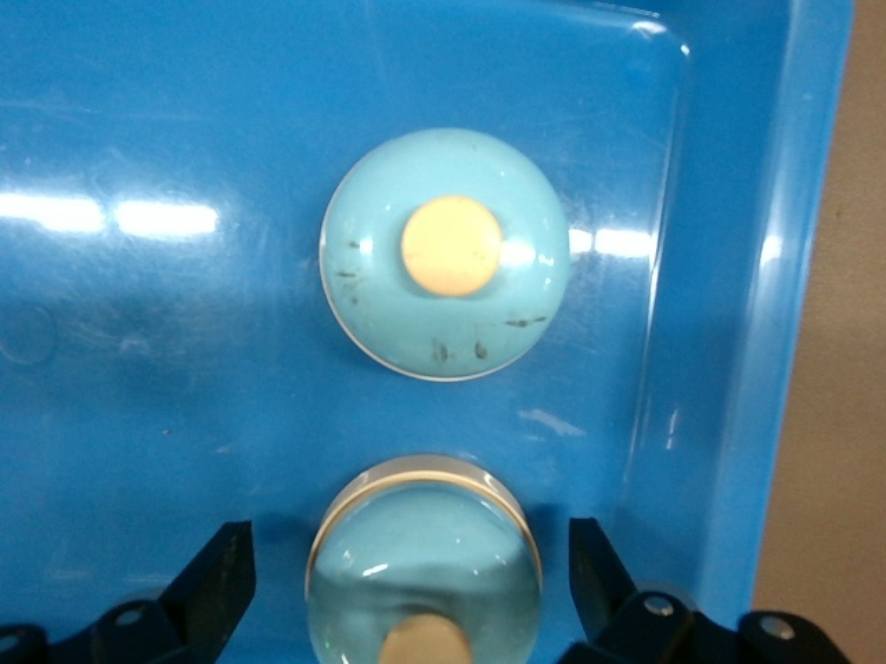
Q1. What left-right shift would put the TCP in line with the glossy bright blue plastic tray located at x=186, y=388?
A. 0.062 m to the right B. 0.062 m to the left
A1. B

